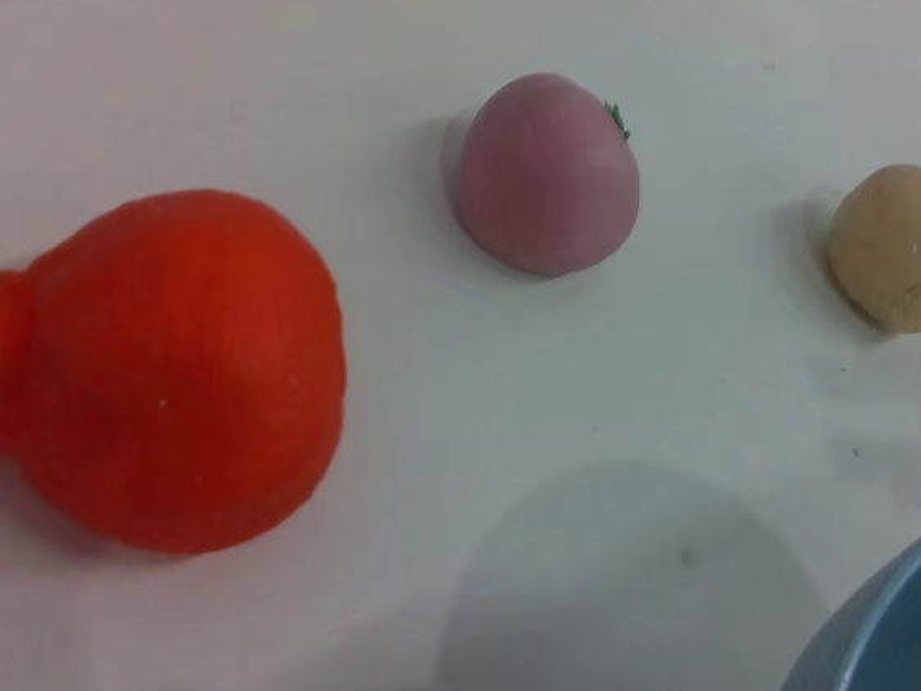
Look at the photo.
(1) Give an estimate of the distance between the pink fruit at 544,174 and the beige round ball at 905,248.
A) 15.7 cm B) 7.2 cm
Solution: A
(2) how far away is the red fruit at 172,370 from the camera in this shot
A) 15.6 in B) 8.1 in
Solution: B
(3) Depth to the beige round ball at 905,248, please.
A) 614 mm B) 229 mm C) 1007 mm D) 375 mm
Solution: D
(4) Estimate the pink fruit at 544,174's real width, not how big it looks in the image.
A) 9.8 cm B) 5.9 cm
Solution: B
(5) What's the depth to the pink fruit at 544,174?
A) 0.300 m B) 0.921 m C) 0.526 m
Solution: A
